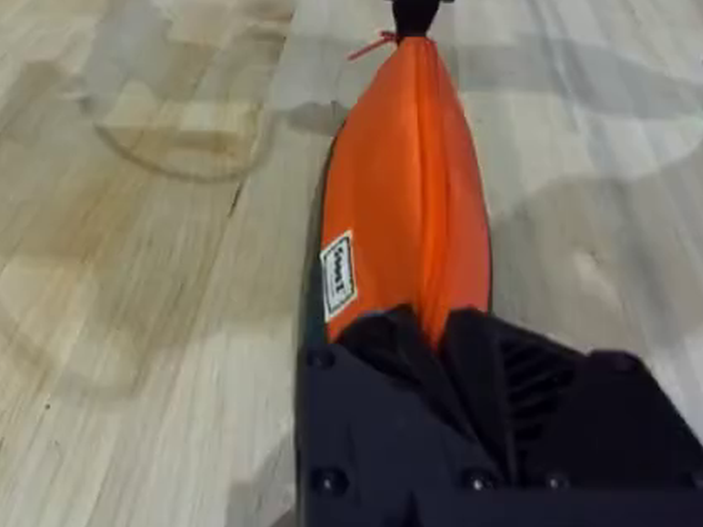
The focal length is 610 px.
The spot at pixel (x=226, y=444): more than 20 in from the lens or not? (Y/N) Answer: N.
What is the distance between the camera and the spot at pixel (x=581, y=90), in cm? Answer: ~51.5 cm.
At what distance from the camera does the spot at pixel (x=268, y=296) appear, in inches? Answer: ~11.4 in.
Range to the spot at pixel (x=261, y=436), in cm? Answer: ~24.0 cm.
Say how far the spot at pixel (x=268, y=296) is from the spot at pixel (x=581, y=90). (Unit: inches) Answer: ~13.9 in.
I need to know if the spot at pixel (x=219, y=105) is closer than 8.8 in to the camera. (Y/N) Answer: N.
